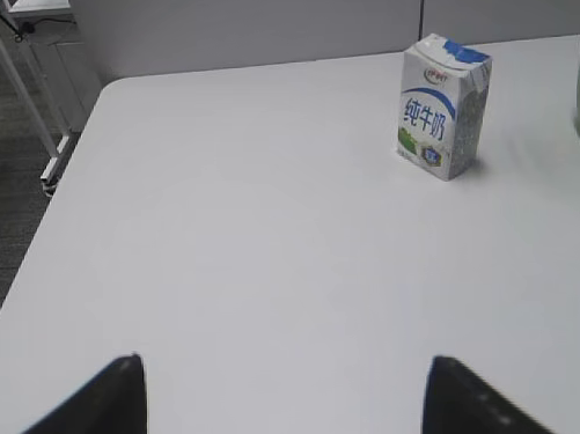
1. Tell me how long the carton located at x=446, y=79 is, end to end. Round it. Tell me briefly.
I make the carton located at x=446, y=79 about 11 cm.
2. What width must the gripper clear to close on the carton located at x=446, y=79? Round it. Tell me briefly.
The carton located at x=446, y=79: about 7 cm.
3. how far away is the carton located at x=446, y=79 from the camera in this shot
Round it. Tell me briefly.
Around 43 cm.
